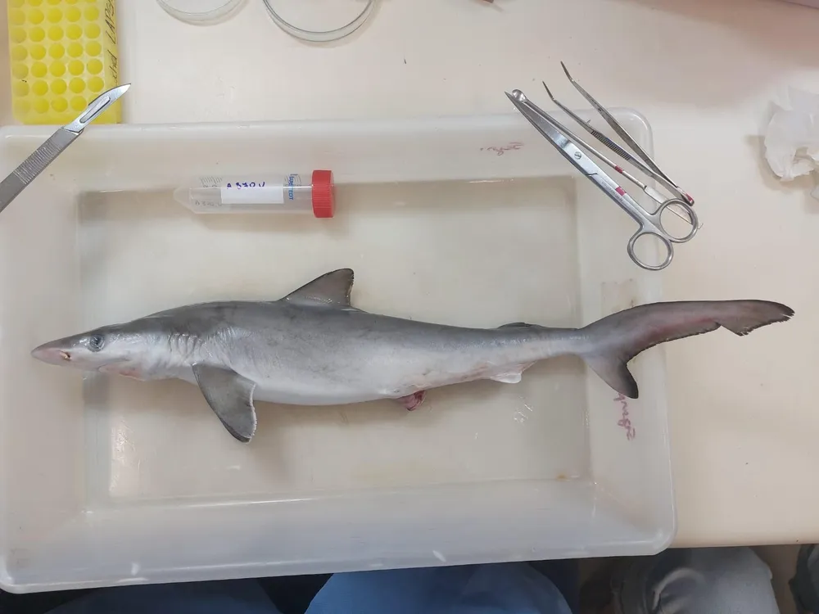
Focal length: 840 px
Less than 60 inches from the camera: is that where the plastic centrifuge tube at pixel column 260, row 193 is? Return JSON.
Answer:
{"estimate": true}
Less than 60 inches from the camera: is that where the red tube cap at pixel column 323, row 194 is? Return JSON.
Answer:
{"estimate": true}
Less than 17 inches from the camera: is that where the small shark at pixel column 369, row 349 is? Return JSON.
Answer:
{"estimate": false}
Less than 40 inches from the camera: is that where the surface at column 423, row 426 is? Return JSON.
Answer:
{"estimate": true}
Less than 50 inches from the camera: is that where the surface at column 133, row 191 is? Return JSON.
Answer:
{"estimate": true}
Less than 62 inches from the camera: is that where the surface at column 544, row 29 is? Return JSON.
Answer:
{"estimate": true}
